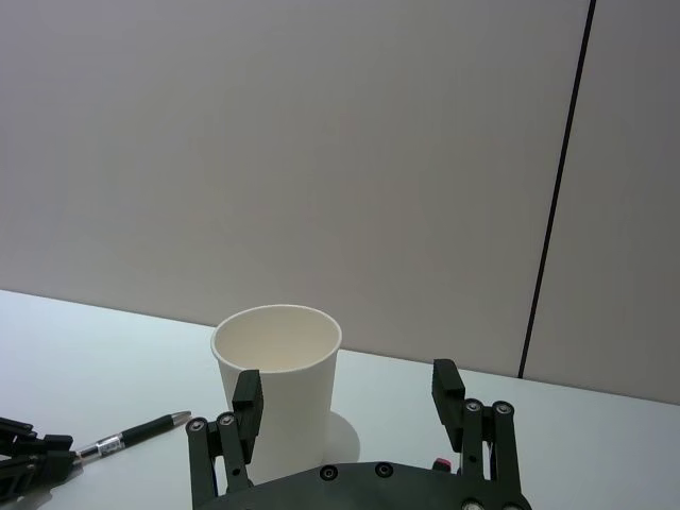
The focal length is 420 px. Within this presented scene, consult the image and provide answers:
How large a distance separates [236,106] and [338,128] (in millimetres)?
107

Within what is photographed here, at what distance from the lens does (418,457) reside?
0.337 m

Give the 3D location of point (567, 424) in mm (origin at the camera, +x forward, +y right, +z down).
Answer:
(372, 207, 152)

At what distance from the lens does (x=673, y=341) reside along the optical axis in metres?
0.374

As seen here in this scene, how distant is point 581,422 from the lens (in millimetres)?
375

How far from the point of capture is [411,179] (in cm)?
39.2

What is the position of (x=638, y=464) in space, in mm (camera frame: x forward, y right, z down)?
(333, 241, 168)

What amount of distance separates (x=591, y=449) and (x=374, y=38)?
394mm

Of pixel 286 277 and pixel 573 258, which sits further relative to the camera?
pixel 286 277

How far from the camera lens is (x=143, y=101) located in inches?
17.32

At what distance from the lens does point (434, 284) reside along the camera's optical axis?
42.2 centimetres

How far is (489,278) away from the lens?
15.93 inches

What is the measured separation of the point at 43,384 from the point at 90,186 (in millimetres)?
227

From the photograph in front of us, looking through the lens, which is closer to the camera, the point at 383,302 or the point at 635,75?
the point at 635,75

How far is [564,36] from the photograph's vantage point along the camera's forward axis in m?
0.323

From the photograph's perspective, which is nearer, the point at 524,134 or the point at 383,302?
the point at 524,134

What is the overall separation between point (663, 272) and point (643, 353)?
81 mm

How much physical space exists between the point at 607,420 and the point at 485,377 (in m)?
0.110

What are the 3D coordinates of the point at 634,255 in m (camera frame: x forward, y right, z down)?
(0.360, 0.258, 0.000)

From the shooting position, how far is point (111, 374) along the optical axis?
42.8cm

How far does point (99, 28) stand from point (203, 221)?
0.726ft

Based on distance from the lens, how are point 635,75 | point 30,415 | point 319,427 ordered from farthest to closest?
point 30,415 → point 635,75 → point 319,427

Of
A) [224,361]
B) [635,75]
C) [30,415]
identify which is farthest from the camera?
[30,415]
